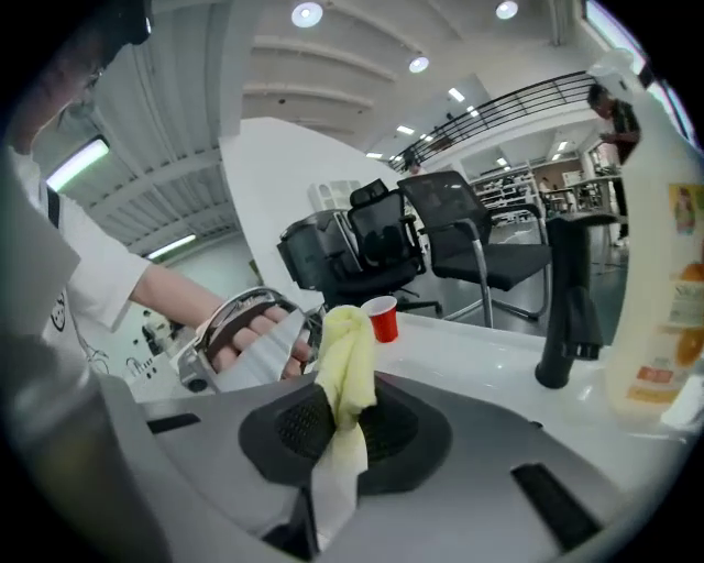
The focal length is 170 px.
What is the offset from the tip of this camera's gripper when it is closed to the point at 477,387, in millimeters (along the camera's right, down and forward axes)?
(167, 76, 55)

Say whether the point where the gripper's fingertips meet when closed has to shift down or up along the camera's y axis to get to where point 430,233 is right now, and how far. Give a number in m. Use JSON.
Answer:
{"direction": "up", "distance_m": 0.324}

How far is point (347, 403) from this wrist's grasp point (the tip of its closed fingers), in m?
0.029

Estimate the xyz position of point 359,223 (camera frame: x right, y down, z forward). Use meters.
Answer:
(0.056, -0.547, 1.387)

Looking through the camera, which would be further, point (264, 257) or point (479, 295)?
point (264, 257)

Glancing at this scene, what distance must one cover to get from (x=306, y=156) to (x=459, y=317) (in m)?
3.144

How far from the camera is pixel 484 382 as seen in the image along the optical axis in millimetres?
163

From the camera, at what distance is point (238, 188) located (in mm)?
1325

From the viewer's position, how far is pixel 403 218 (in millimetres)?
802

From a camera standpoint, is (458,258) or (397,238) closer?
(458,258)

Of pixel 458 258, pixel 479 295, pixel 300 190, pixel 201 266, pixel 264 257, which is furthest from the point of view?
pixel 201 266

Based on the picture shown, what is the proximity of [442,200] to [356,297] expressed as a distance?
30.48 inches

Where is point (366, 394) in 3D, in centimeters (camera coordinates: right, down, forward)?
(0.7, 5.7, 7.9)

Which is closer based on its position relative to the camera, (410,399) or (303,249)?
(410,399)

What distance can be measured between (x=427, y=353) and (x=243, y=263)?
182.45 inches

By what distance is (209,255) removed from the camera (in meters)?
3.351

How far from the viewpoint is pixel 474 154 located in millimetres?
3470

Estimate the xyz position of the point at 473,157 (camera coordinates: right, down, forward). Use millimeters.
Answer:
(3635, -3883, 3562)

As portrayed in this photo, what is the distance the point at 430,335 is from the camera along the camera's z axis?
0.944 ft

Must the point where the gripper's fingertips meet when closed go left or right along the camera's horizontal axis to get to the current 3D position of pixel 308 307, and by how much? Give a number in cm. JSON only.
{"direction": "left", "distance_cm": 21.8}

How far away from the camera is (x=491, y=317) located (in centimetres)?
52.4

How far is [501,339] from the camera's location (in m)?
0.198

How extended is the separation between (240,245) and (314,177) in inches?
108.20

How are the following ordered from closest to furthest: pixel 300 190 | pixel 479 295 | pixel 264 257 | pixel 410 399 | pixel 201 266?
pixel 410 399, pixel 479 295, pixel 264 257, pixel 300 190, pixel 201 266

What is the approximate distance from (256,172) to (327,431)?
2.331m

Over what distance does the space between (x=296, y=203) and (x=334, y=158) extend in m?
1.434

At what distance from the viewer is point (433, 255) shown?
0.841 m
